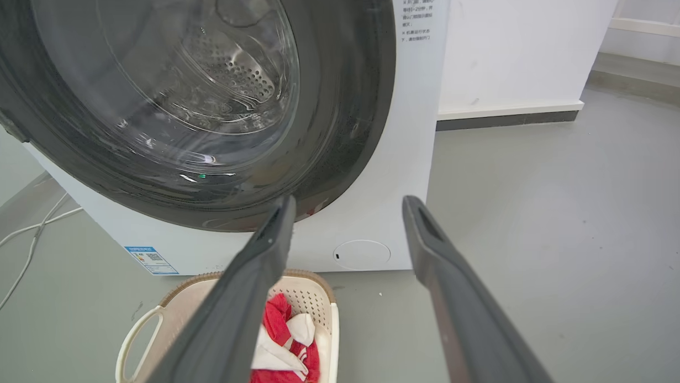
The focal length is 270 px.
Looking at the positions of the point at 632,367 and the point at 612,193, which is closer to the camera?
the point at 632,367

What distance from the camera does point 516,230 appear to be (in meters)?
0.668

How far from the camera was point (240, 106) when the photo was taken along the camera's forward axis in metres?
0.401

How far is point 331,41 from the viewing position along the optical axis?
259mm

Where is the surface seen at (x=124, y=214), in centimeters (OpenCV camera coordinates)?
(-40.4, 4.2, 50.7)

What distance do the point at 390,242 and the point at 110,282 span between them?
73.9 centimetres

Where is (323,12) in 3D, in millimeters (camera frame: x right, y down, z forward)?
(-15, -161, 242)

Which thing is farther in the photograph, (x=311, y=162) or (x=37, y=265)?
(x=37, y=265)

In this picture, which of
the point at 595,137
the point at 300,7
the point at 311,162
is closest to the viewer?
the point at 300,7

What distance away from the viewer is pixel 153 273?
663 mm

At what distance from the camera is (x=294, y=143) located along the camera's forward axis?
14.20 inches

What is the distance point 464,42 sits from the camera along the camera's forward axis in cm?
83.2

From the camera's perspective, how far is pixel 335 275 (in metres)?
0.636

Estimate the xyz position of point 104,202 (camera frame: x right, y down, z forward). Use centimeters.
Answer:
(-42.4, 2.0, 48.5)

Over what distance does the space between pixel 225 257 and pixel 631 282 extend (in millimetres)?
855

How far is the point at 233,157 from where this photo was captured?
40.9cm

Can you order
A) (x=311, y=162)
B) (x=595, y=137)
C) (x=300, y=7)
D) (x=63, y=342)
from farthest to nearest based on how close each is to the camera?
(x=595, y=137) > (x=63, y=342) > (x=311, y=162) > (x=300, y=7)

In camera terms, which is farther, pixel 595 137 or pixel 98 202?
pixel 595 137

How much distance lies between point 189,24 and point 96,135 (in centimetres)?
20.7

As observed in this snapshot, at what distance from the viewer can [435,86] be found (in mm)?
316

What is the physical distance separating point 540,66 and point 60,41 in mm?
1159

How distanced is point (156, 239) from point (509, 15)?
108.9cm

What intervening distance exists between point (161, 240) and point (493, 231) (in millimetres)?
752
